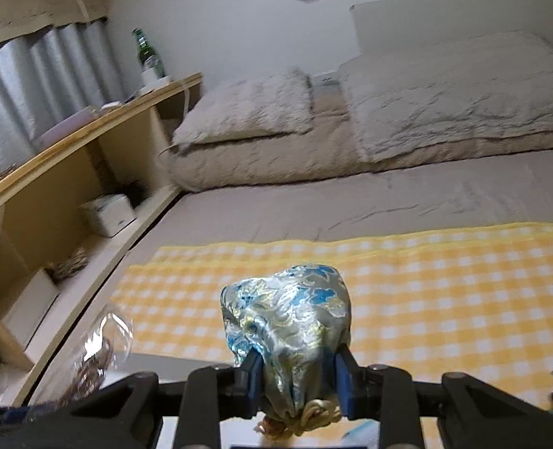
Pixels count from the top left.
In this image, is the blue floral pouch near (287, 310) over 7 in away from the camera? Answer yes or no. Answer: no
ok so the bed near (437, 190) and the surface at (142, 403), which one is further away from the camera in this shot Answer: The bed near (437, 190) lies farther out.
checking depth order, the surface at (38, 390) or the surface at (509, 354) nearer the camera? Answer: The surface at (509, 354), it seems.
